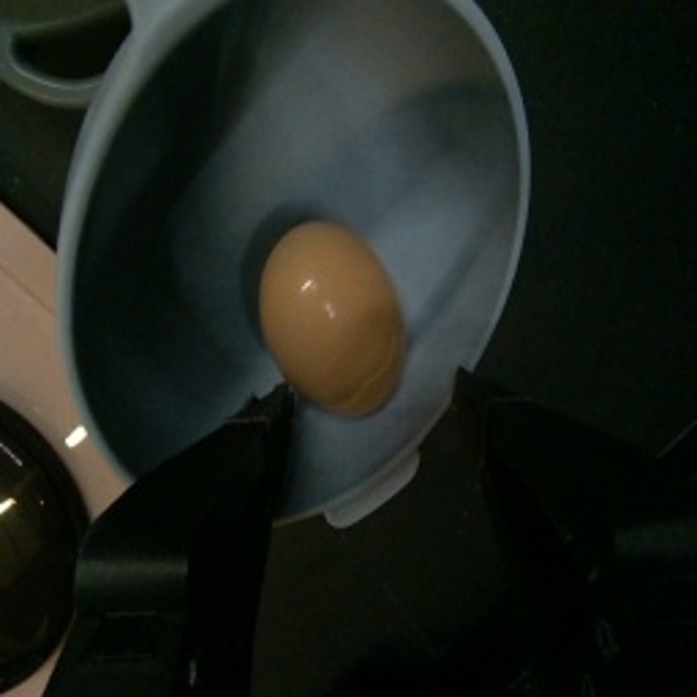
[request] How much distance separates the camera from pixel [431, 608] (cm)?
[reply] ~22 centimeters
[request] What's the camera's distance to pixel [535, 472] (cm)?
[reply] ~9 centimeters
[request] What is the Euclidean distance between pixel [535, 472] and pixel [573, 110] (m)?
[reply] ~0.13 meters
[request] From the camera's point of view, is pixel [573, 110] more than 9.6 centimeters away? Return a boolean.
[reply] true
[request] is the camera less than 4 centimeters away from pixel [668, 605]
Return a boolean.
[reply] false
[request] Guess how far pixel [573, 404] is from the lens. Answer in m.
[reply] ~0.20 meters
